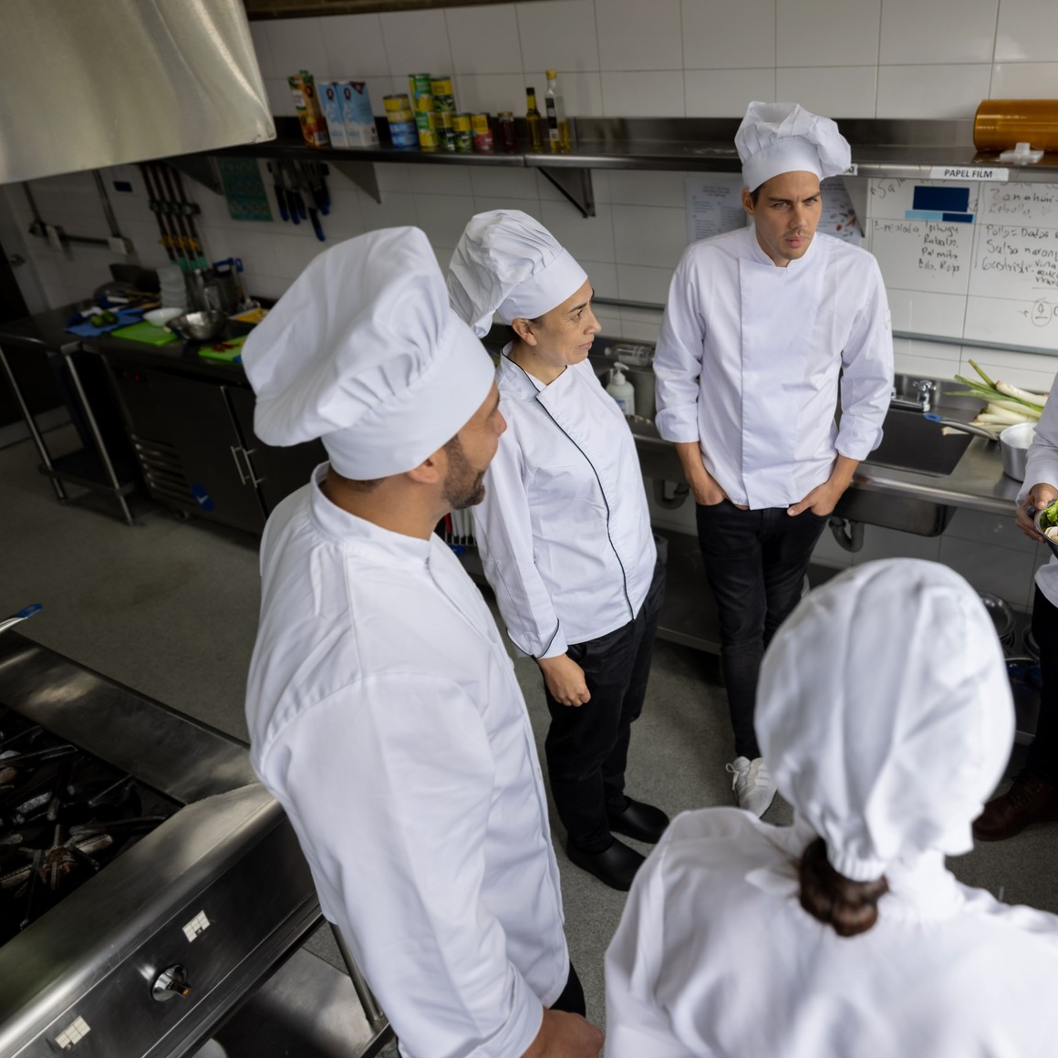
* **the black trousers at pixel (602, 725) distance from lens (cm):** 218.1
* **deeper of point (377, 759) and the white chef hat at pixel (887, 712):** point (377, 759)
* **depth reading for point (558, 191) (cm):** 316.4
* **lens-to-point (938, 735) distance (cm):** 93.1
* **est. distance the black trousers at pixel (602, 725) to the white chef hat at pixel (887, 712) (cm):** 132.1
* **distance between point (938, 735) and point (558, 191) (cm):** 259.3
